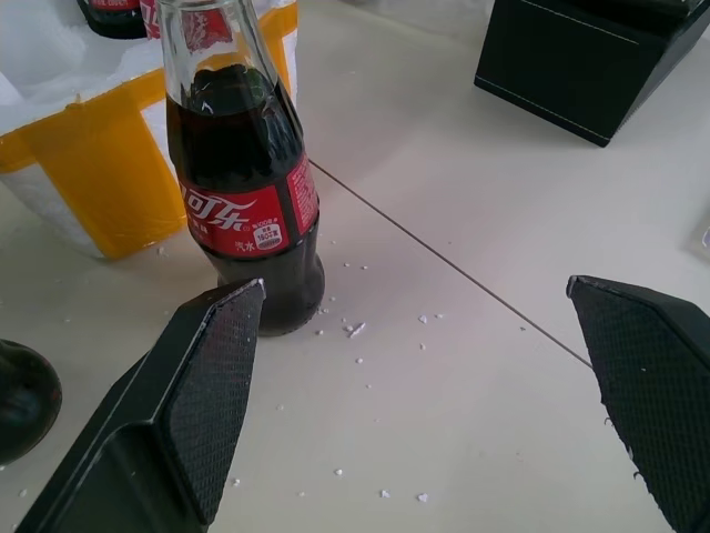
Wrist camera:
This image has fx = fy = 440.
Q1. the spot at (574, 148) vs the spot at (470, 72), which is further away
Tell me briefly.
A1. That's the spot at (470, 72).

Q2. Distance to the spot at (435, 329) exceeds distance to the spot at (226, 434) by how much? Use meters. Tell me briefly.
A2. 0.169 m, approximately.

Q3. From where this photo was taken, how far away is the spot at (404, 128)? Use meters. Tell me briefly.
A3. The spot at (404, 128) sits about 0.344 m away.

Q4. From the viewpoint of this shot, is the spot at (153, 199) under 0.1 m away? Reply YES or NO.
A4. NO

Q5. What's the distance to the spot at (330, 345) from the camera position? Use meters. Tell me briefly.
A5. Its depth is about 0.236 m.

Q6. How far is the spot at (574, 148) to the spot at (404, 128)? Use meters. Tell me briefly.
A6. They're about 0.131 m apart.

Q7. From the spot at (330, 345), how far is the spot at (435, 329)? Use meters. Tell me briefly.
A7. Straight line: 0.059 m.

